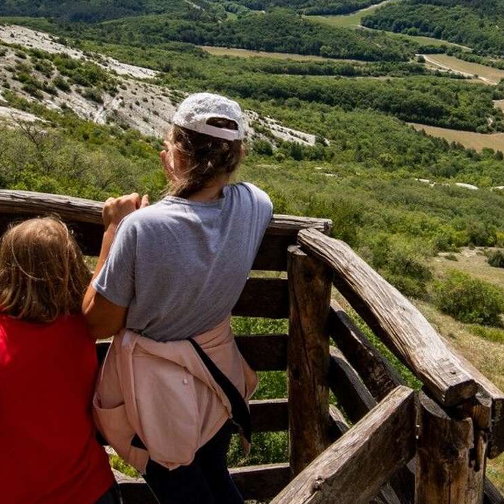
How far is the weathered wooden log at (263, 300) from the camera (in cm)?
344.9
